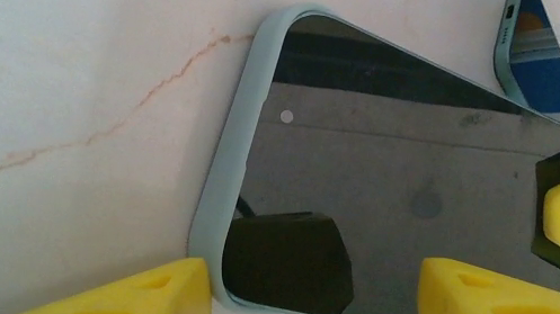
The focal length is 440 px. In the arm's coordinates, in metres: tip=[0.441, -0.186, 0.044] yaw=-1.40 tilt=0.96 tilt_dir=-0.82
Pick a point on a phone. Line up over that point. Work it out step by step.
Phone: at (365, 162)
Where the gripper would land: (269, 268)
Gap right in the picture ~ 0.026 m
Gap up in the picture ~ 0.023 m
Picture right, in the arm's axes = (cos(yaw), sin(yaw)) = (cos(-1.40), sin(-1.40)) = (0.170, -0.985)
Picture up, in the arm's axes = (-sin(yaw), cos(yaw)) = (0.985, 0.170)
Move = gap right * picture right + gap up * picture up = 0.026 * (0.170, -0.985) + 0.023 * (0.985, 0.170) = (0.027, -0.022) m
Target = tip + move = (0.441, -0.186) + (0.027, -0.022) = (0.468, -0.208) m
Length of the move = sqrt(0.027**2 + (-0.022)**2) = 0.035 m
Already lined up (within 0.02 m)? 0.035 >= 0.02, so no
